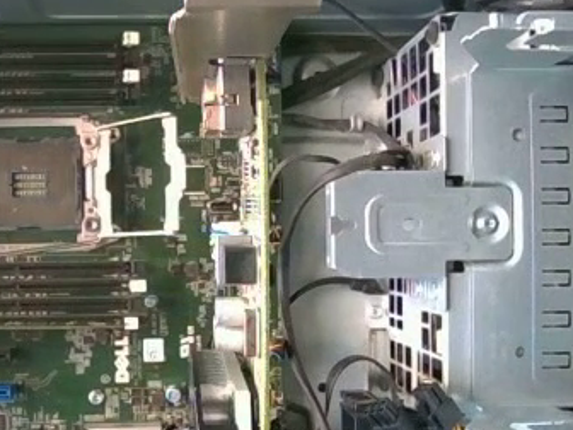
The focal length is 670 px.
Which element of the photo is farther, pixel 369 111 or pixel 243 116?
pixel 369 111

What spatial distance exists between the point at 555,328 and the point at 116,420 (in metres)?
0.23

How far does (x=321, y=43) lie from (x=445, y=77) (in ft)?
0.35

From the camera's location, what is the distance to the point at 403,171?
31.8 centimetres

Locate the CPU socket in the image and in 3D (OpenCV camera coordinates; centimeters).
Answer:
[21, 181], at (-14.9, -1.9, 36.4)

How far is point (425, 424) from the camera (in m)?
0.31

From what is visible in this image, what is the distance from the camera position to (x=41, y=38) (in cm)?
36.9

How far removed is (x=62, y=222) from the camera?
0.36 m

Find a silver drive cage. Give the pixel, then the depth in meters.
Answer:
[490, 232], 0.322 meters

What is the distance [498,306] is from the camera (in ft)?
1.05

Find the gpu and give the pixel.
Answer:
[254, 251]

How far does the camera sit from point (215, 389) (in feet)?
0.45

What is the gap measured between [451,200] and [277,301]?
118 millimetres

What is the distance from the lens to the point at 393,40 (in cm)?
40.2

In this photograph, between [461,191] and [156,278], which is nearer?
[461,191]

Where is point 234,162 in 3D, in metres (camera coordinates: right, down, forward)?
(-0.030, -0.029, 0.386)

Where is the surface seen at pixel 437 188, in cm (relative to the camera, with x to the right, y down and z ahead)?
(6.8, -1.2, 31.9)

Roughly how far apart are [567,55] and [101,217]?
0.781 feet

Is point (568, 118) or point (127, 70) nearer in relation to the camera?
point (568, 118)

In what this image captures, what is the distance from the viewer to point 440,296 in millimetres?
323
